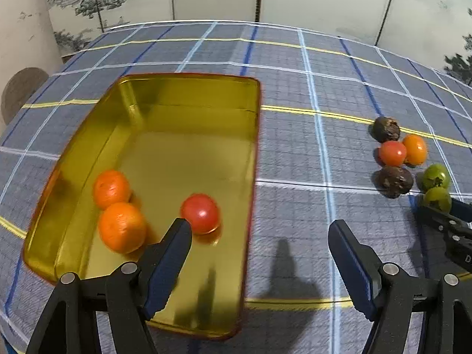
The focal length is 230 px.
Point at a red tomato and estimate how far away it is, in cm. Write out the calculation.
Pixel: (200, 210)
Edges: (189, 196), (213, 230)
Size in the image = sqrt((213 - 189)^2 + (230 - 196)^2) = 42 px
Actual size: about 3.1 cm
Depth = focal length * actual size / size in the image = 230 * 3.1 / 42 = 17.0 cm
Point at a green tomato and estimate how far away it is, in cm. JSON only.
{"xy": [437, 175], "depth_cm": 19.8}
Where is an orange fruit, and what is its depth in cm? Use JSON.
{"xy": [122, 224], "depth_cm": 14.1}
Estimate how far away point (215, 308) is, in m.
0.14
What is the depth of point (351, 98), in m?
0.32
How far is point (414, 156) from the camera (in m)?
0.23
